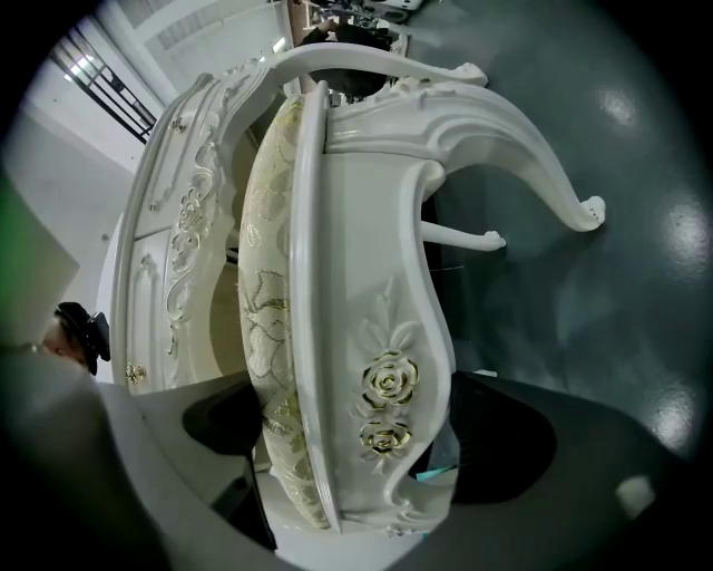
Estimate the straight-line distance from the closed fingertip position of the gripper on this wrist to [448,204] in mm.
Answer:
591

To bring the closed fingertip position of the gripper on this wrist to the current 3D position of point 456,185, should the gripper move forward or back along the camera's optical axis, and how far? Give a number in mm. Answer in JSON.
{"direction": "forward", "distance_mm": 330}

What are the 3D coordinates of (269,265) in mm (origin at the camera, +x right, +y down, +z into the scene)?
(-40, -10, 70)

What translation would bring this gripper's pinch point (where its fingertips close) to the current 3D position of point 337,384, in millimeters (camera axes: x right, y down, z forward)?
(-3, -7, -32)

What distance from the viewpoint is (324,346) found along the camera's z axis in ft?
0.247

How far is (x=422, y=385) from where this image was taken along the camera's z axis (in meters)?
0.077

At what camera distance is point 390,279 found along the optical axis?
0.259 ft

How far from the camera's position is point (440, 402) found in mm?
77

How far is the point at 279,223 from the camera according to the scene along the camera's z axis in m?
0.070

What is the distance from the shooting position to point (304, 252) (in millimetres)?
69

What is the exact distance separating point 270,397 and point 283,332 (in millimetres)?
36

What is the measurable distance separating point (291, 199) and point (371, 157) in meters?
0.052

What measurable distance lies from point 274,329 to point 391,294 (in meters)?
0.056

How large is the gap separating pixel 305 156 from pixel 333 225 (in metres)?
0.039

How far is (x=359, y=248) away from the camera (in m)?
0.079

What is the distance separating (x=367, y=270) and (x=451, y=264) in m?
0.487

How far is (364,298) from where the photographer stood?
0.255ft

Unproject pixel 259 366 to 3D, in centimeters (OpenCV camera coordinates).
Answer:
(-4.7, 3.7, 6.9)

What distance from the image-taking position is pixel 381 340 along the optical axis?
0.253 feet

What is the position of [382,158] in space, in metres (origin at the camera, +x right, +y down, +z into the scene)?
(0.014, -0.075, 0.082)

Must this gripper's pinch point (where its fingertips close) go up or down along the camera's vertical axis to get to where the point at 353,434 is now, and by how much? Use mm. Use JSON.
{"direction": "down", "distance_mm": 27}

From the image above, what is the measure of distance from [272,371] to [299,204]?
78mm
